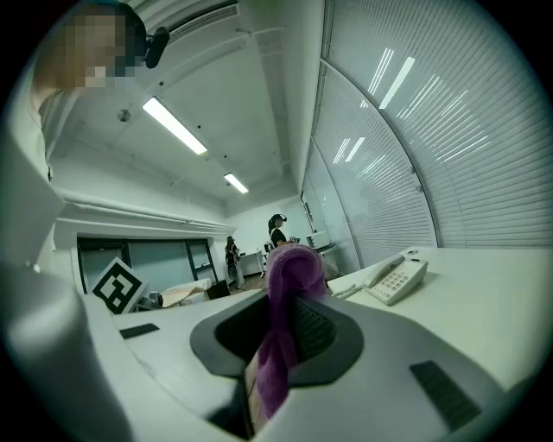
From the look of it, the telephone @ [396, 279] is 1 foot from the camera.
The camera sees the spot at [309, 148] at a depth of 7 feet.
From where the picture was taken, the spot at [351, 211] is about 5 feet away.
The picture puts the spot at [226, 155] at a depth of 10 feet.
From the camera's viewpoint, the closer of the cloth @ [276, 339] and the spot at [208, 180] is the cloth @ [276, 339].
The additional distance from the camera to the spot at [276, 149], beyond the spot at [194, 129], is 5 feet.
